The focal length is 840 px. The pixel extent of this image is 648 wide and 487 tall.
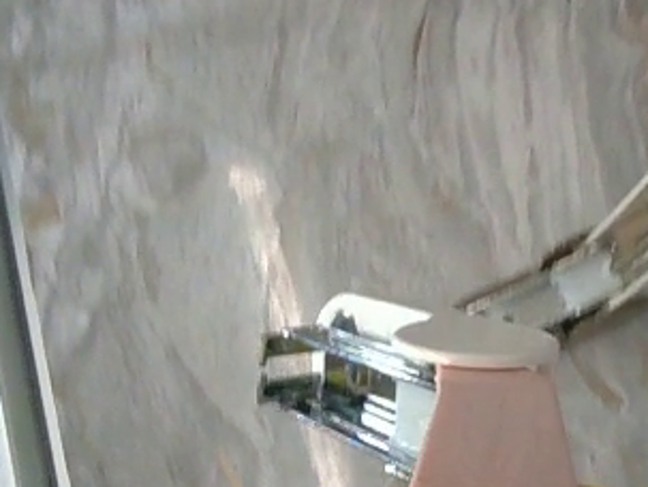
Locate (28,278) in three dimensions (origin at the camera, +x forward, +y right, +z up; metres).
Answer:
(0.358, -0.116, -0.014)

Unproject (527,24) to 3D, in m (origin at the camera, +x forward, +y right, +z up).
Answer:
(0.288, 0.072, 0.078)

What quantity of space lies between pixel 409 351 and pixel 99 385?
233 mm

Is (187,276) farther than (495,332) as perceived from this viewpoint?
Yes

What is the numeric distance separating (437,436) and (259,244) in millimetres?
230

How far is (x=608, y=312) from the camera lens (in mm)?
257

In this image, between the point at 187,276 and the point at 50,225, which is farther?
the point at 50,225

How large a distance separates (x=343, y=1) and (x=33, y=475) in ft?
0.704

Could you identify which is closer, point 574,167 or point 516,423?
point 516,423

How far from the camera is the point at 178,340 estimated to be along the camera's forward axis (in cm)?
32.3

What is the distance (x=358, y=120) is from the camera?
309 mm

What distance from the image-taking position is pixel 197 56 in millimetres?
345

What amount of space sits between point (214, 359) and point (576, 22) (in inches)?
6.97

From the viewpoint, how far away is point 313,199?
1.019ft

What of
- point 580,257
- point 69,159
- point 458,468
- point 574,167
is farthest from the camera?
point 69,159

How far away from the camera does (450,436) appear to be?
0.295 ft

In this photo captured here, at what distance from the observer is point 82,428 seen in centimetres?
33.3

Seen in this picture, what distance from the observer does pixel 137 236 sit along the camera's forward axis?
34.0 cm

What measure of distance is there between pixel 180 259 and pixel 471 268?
114 millimetres

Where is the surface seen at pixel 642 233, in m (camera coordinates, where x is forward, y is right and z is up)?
(0.215, 0.086, 0.003)

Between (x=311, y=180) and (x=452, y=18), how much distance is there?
7.9 cm

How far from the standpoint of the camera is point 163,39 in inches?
13.95

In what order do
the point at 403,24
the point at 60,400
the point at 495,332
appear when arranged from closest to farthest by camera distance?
1. the point at 495,332
2. the point at 403,24
3. the point at 60,400
